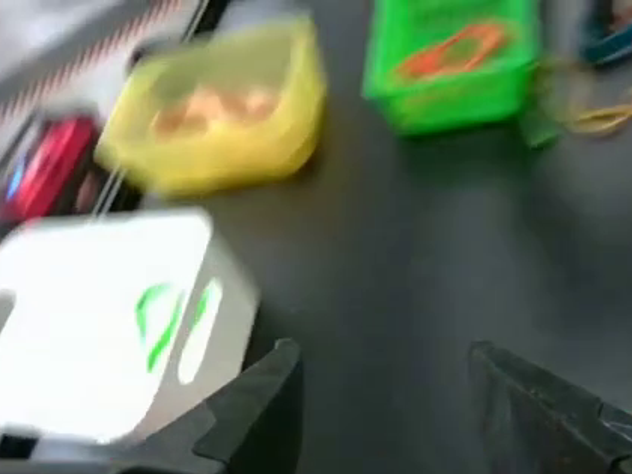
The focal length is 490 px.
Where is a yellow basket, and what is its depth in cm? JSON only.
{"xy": [229, 155], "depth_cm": 40.7}
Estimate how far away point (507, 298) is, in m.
0.299
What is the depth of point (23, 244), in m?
0.367
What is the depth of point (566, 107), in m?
0.355
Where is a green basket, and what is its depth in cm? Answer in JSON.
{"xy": [477, 97], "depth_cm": 34.8}
